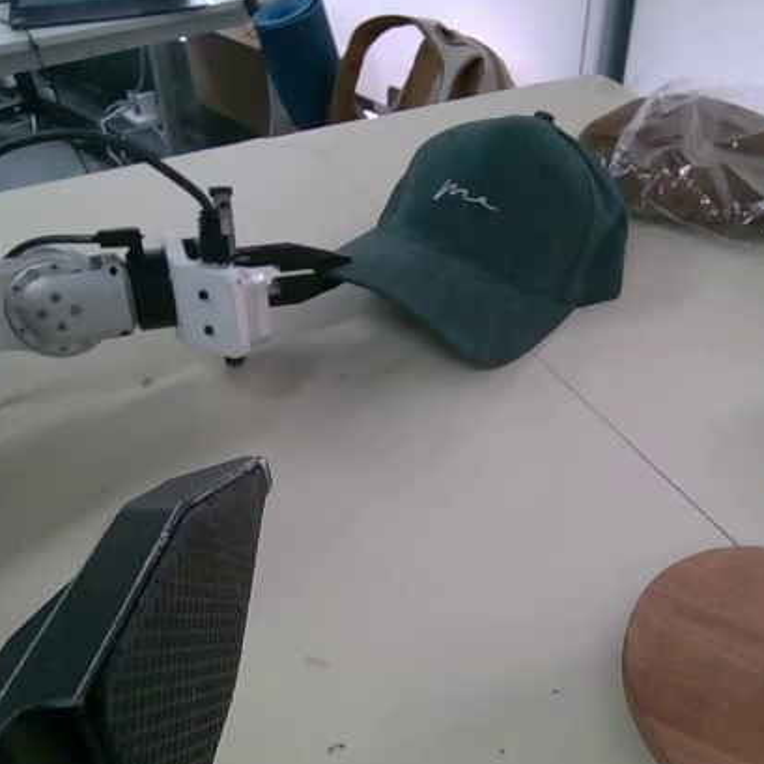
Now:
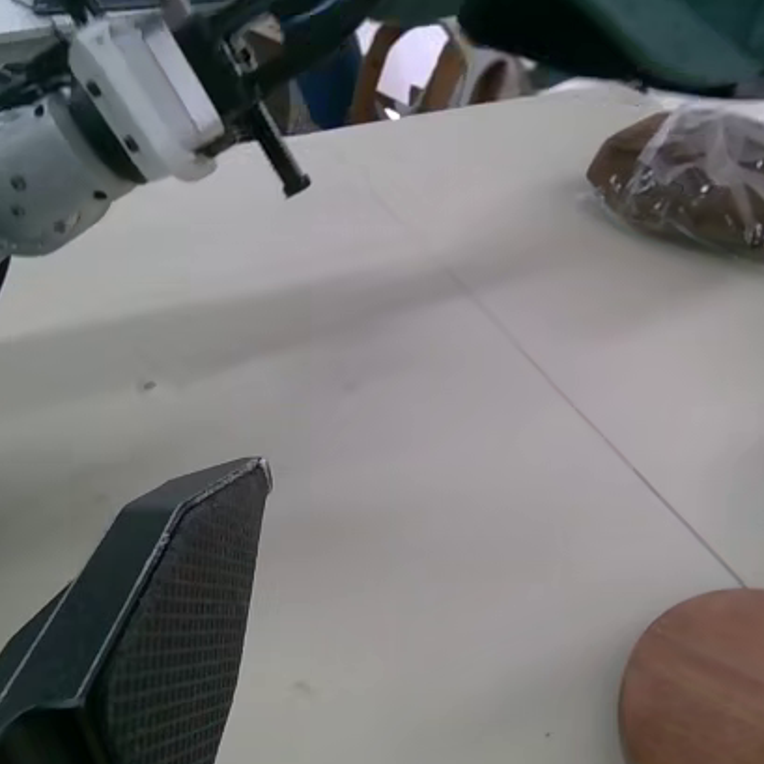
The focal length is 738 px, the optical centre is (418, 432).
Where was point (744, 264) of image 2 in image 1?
[725, 242]
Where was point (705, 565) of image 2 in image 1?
[700, 528]
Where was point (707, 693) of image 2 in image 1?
[705, 645]
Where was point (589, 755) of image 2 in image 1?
[595, 709]
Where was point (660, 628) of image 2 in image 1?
[658, 587]
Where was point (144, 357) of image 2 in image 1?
[142, 354]
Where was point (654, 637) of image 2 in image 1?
[653, 595]
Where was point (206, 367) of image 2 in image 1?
[203, 360]
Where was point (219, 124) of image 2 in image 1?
moved
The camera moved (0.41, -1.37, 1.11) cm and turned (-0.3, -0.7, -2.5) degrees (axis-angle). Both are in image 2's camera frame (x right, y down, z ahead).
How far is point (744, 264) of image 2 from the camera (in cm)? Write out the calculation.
Same point in image 1: (725, 242)
Lens distortion: small
Corrected for the turn = (725, 242) rotated by (0.3, 0.7, 2.5) degrees = (744, 251)
Disparity in y = 251 - 264 = -13 px
Pixels from centre = 251 - 432 = -181 px
Depth = (focal length * move down - pixels from centre * move ahead) / disparity = (738 * (-1.37) - (-181) * 1.11) / (-13) = (-1011.06 - (-200.91)) / (-13) = -810.15 / (-13) = 62.3 cm
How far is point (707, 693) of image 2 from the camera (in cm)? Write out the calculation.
Same point in image 1: (705, 645)
Lens distortion: small
Corrected for the turn = (705, 645) rotated by (0.3, 0.7, 2.5) degrees = (705, 654)
Disparity in y = 654 - 693 = -39 px
Pixels from centre = 654 - 432 = 222 px
Depth = (focal length * move down - pixels from centre * move ahead) / disparity = (738 * (-1.37) - 222 * 1.11) / (-39) = (-1011.06 - 246.42) / (-39) = -1257.48 / (-39) = 32.2 cm
